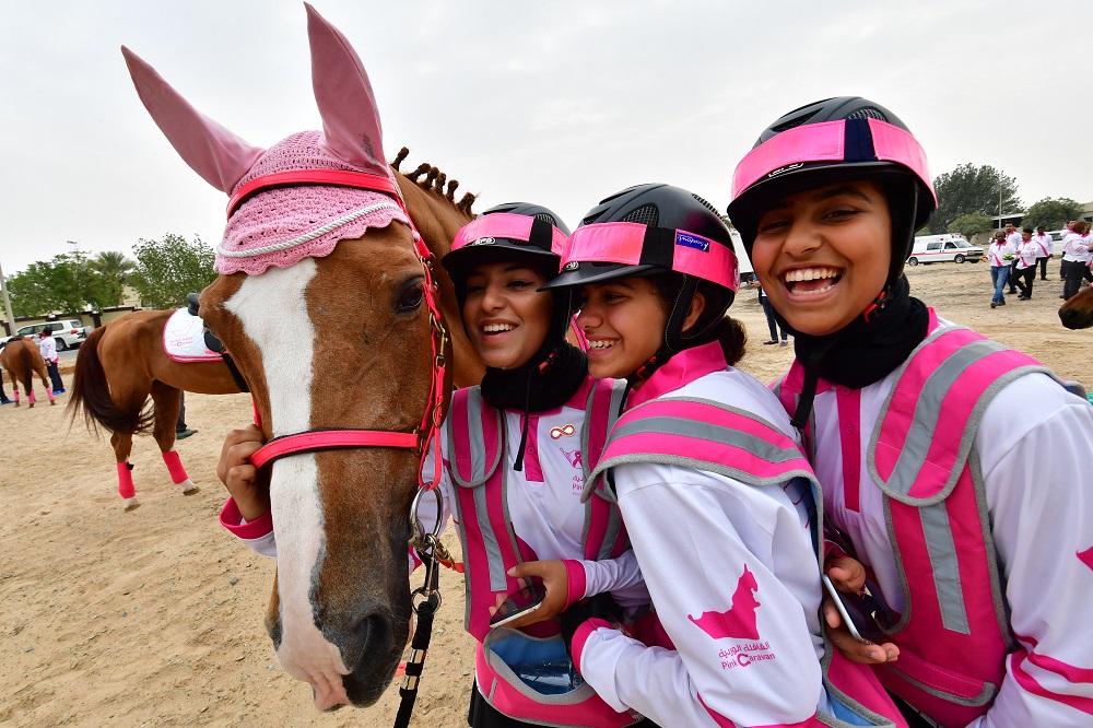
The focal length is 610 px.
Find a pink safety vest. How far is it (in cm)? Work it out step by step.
Location: (942, 520)
Edges: (932, 314), (949, 724)
Apparent size = √((949 - 932)² + (724 - 314)²) = 410 px
Physical size ≈ 50.1 cm
Distance = focal length × physical size / apparent size = 610 × 50.1 / 410 = 74.5 cm
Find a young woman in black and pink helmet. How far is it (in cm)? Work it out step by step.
Location: (514, 479)
Edges: (492, 208), (531, 724)
Apparent size = √((531 - 492)² + (724 - 208)²) = 517 px
Physical size ≈ 88.7 cm
Distance = focal length × physical size / apparent size = 610 × 88.7 / 517 = 104.7 cm
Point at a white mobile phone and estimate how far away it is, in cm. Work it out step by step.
Location: (854, 614)
Edges: (821, 575), (877, 643)
Apparent size = √((877 - 821)² + (643 - 575)²) = 88 px
Physical size ≈ 12.2 cm
Distance = focal length × physical size / apparent size = 610 × 12.2 / 88 = 84.6 cm
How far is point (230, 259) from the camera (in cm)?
99.1
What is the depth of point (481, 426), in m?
1.087
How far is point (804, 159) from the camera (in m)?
0.825
